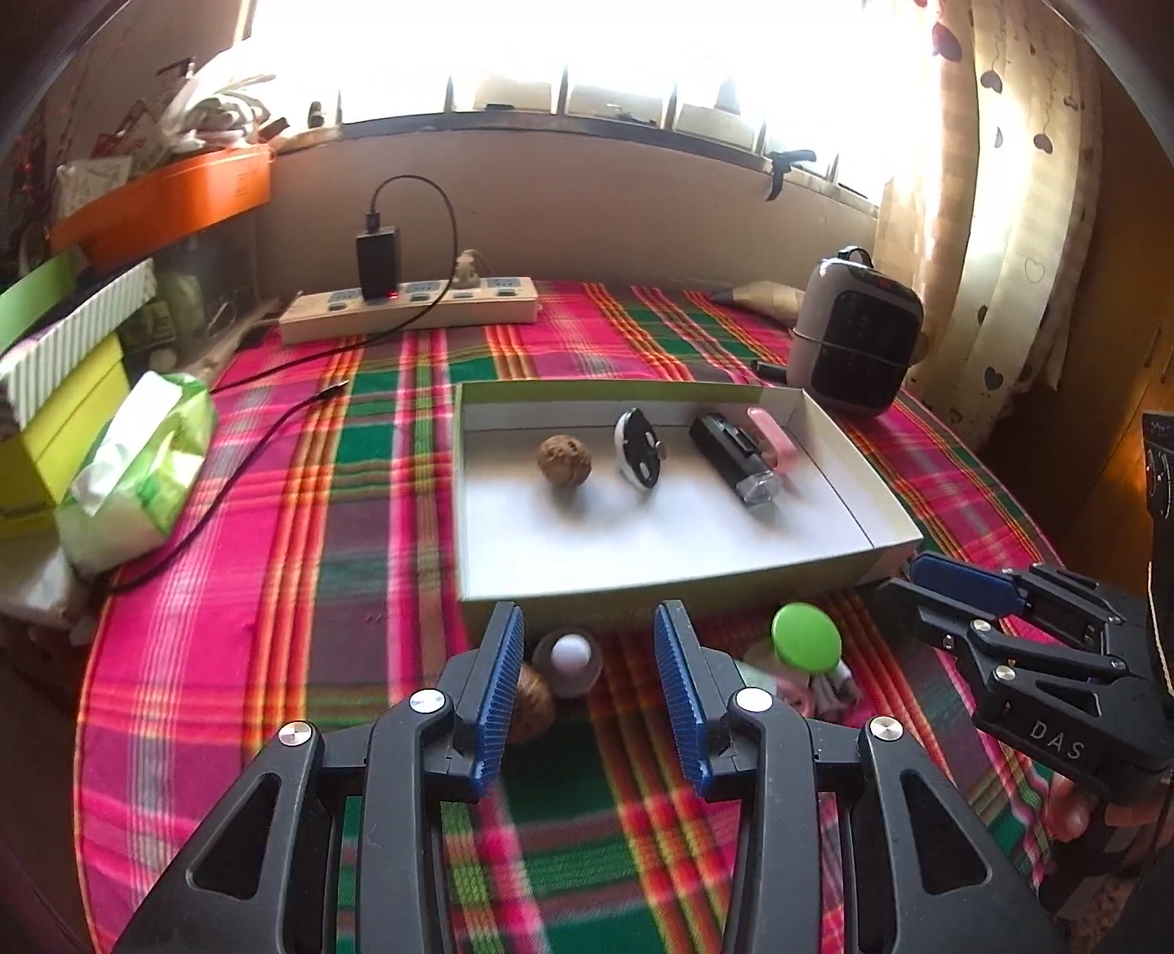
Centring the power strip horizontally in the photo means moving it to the right.
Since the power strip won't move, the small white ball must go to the left in the image to meet it.
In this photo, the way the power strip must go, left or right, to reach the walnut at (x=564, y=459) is right.
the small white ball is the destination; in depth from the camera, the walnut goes closer
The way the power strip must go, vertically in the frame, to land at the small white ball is down.
